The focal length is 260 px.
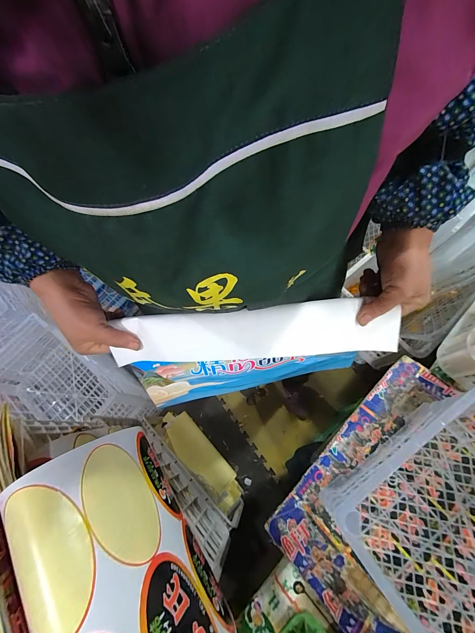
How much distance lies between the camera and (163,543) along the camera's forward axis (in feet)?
1.077

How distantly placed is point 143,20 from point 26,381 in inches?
56.95

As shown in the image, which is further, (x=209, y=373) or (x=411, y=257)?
(x=209, y=373)

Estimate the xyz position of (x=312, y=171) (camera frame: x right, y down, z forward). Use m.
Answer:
(0.043, -0.084, 0.153)

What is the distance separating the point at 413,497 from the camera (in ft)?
1.487

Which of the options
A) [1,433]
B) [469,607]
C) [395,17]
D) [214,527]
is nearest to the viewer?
[395,17]

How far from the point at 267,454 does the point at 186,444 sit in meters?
0.363

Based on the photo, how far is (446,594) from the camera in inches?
15.63

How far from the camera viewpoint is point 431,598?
398mm

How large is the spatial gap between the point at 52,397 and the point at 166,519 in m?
1.032

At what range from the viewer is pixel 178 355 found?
0.341m

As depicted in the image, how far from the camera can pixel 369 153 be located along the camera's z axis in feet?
0.507

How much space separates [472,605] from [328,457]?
0.855ft

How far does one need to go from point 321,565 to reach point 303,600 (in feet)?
0.199

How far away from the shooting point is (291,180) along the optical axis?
0.499 feet

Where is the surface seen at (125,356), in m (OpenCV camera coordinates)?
(-0.151, 0.054, 0.356)

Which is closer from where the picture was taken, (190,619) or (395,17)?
(395,17)

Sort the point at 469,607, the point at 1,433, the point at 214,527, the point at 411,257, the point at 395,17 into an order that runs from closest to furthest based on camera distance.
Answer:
the point at 395,17
the point at 411,257
the point at 1,433
the point at 469,607
the point at 214,527

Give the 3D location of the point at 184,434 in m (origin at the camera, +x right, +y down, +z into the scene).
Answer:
(-0.220, 0.494, 1.095)

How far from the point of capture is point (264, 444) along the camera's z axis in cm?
117.8

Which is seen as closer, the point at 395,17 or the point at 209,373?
the point at 395,17

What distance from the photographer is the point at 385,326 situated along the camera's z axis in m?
0.334

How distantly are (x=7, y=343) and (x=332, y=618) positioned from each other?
1298mm
